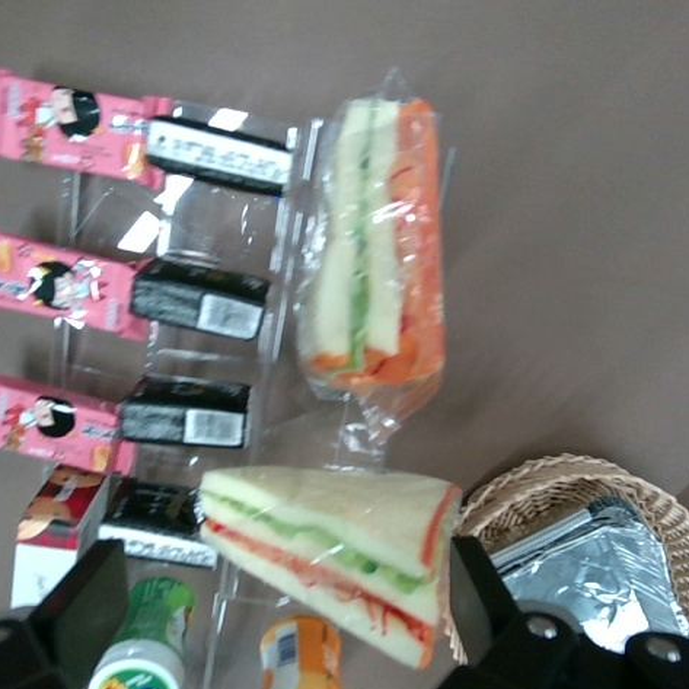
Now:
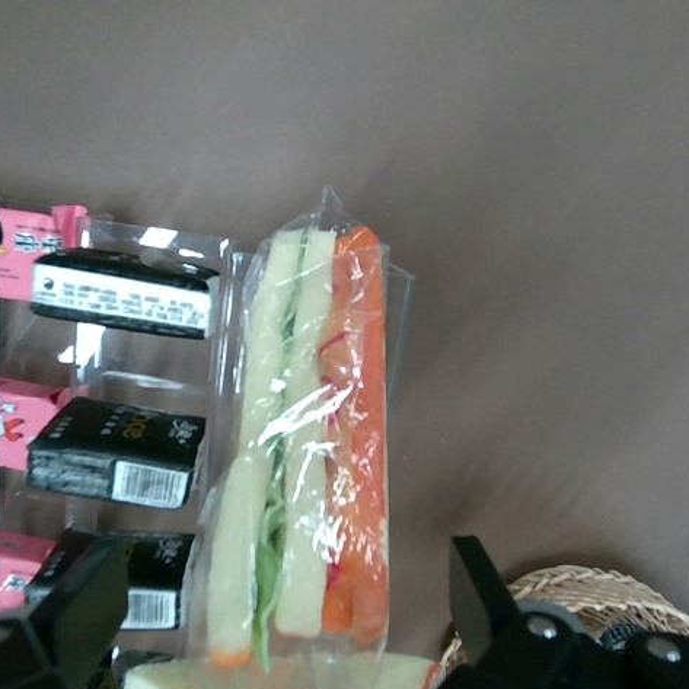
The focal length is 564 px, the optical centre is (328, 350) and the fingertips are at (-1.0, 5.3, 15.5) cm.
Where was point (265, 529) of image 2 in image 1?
[355, 288]
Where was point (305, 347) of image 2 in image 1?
[379, 175]
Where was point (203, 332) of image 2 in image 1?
[282, 187]
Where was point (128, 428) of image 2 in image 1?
[210, 275]
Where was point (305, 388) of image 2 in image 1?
[380, 202]
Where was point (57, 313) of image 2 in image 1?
[164, 165]
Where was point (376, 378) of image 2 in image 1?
[434, 201]
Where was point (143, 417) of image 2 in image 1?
[219, 270]
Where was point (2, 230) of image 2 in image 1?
[100, 113]
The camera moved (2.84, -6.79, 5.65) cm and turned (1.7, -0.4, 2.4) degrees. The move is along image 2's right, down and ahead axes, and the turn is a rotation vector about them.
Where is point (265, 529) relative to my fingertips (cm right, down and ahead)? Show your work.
Same point in image 1: (355, 288)
Lens distortion: small
Corrected for the turn = (355, 288) rotated by (-1.7, 0.4, -2.4) degrees = (357, 304)
Shift in y = 304 - 529 = -225 px
Pixels from centre = 304 - 350 = -46 px
Depth = (focal length * move down - pixels from centre * move ahead) / shift = (564 * (-6.79) - (-46) * 5.65) / (-225) = (-3829.56 - (-259.9)) / (-225) = -3569.66 / (-225) = 15.9 cm
Right of the camera = (x - centre x) * depth / focal length = (265 - 328) * 15.9 / 564 = -1.8 cm
Down from the camera = (y - centre y) * depth / focal length = (529 - 350) * 15.9 / 564 = 5.0 cm
Offset = (right, down, depth) - fingertips = (-1.8, 5.0, 15.9) - (-1.0, 5.3, 15.5) = (-0.8, -0.3, 0.4) cm
Between the fingers? yes
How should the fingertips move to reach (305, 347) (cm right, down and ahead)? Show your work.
Same point in image 1: (379, 175)
Lens distortion: small
Corrected for the turn = (379, 175) rotated by (-1.7, 0.4, -2.4) degrees = (376, 191)
Shift in y = 191 - 347 = -156 px
Pixels from centre = 191 - 350 = -159 px
Depth = (focal length * move down - pixels from centre * move ahead) / shift = (564 * (-6.79) - (-159) * 5.65) / (-156) = (-3829.56 - (-898.35)) / (-156) = -2931.21 / (-156) = 18.8 cm
Right of the camera = (x - centre x) * depth / focal length = (305 - 328) * 18.8 / 564 = -0.8 cm
Down from the camera = (y - centre y) * depth / focal length = (347 - 350) * 18.8 / 564 = -0.1 cm
Offset = (right, down, depth) - fingertips = (-0.8, -0.1, 18.8) - (-1.0, 5.3, 15.5) = (0.2, -5.4, 3.3) cm
Between the fingers? no
